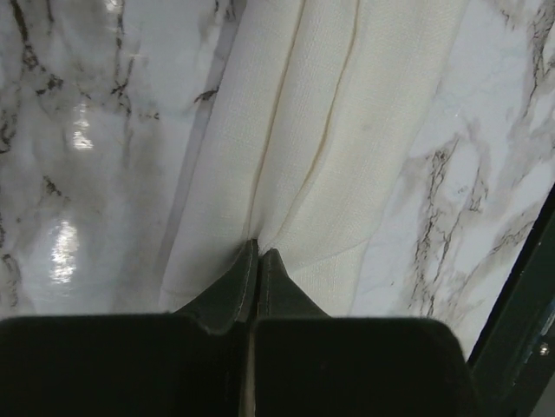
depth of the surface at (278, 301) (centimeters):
8.6
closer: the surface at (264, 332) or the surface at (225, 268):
surface at (264, 332)
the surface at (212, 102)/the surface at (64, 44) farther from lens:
surface at (212, 102)
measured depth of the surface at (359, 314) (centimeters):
19.9
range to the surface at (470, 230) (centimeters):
21.4
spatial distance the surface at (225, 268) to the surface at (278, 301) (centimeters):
6.6
